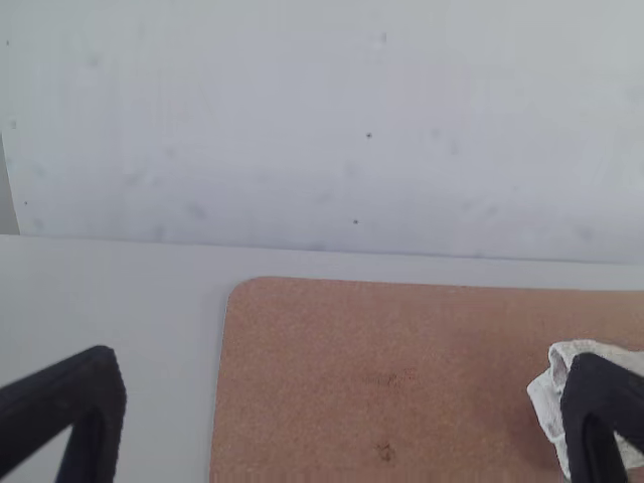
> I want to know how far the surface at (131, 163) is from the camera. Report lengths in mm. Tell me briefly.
Roughly 750 mm from the viewpoint.
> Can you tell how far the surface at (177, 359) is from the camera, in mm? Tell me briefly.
Approximately 410 mm.
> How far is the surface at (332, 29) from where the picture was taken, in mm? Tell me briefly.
About 665 mm from the camera.
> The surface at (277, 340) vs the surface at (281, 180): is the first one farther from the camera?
no
